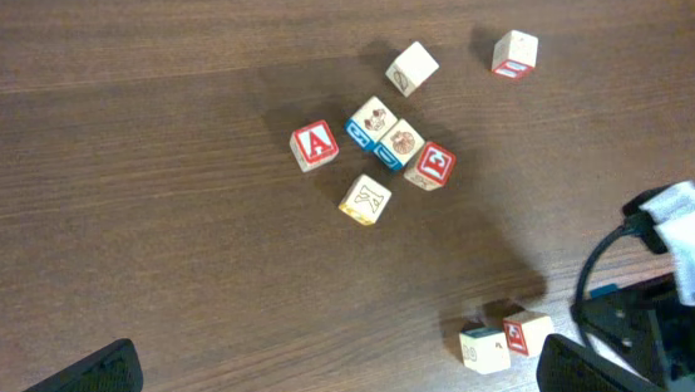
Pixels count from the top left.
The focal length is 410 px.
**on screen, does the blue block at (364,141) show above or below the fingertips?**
Above.

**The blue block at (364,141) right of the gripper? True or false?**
True.

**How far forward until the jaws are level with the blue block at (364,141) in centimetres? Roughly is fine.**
29

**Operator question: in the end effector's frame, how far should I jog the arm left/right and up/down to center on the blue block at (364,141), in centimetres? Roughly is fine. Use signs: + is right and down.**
(2, 3)

